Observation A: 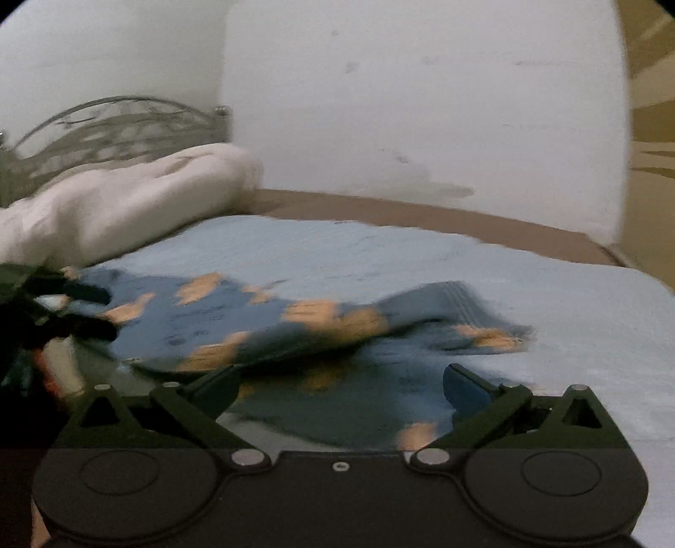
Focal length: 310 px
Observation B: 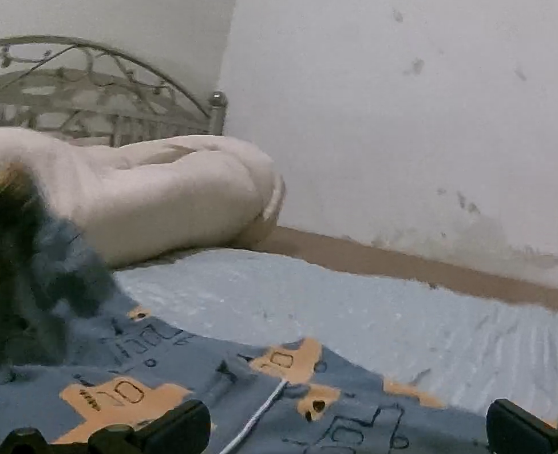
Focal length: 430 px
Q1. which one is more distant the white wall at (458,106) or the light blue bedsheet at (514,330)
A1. white wall

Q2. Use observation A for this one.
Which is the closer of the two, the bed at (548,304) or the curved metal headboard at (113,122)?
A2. bed

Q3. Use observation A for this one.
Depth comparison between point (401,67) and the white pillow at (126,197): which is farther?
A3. point (401,67)

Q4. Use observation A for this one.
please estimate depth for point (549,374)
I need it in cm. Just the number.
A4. 24.3

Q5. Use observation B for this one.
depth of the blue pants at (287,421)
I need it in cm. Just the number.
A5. 20.1

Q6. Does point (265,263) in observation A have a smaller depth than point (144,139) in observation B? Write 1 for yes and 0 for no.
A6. 1

